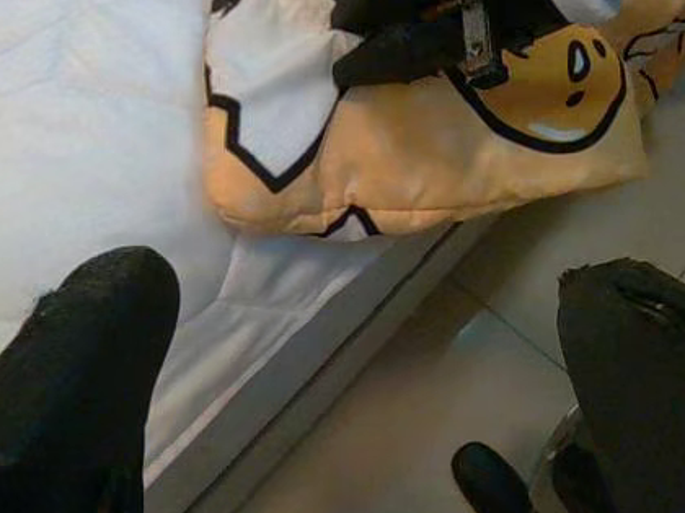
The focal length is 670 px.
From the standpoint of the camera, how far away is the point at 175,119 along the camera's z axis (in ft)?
0.93

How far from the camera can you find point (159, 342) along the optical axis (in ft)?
0.30

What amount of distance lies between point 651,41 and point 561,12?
0.31m

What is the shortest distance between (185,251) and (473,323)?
66.5 centimetres

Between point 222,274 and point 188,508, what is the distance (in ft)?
0.84

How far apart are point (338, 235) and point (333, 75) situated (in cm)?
7.0

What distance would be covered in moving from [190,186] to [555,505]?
0.39m

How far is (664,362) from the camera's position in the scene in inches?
3.00

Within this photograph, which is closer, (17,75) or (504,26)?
(504,26)

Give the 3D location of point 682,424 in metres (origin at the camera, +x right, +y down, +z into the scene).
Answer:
(0.036, 0.018, 0.072)

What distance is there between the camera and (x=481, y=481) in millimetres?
771

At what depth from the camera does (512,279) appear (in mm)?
921

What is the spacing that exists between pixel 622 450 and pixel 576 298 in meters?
0.02

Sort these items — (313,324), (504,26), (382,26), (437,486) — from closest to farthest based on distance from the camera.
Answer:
(504,26), (382,26), (313,324), (437,486)

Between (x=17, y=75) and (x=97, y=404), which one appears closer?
(x=97, y=404)

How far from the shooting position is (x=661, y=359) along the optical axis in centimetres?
7.6

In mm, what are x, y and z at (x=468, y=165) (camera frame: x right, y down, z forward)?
(56, -40, 296)

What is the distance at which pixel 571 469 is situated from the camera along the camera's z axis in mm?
485

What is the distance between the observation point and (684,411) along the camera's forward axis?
0.07 metres

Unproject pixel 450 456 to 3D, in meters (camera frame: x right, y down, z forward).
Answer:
(0.131, 0.245, 0.823)

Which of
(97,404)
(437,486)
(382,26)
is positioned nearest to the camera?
(97,404)

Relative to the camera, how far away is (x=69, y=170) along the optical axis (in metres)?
0.26

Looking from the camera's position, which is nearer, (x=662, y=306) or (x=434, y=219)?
(x=662, y=306)
